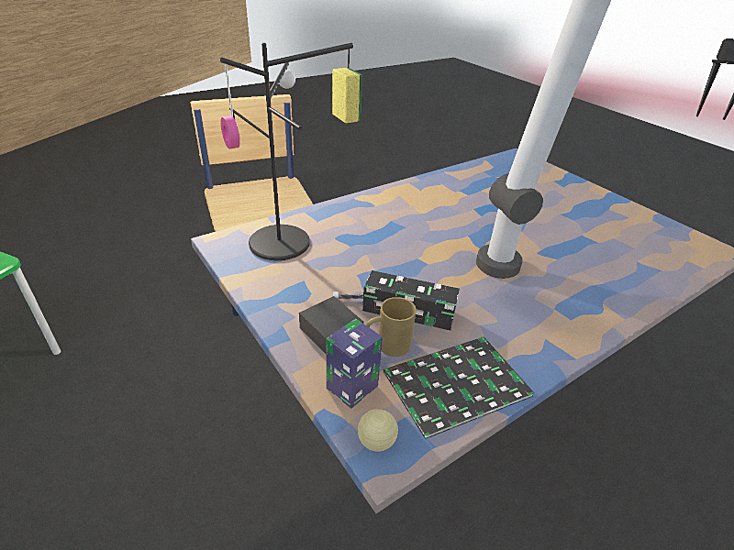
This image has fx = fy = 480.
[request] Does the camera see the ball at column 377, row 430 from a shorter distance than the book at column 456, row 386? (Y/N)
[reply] Y
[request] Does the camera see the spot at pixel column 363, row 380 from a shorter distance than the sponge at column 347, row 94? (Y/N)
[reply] Y
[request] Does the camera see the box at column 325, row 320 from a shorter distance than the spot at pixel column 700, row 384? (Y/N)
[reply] Y
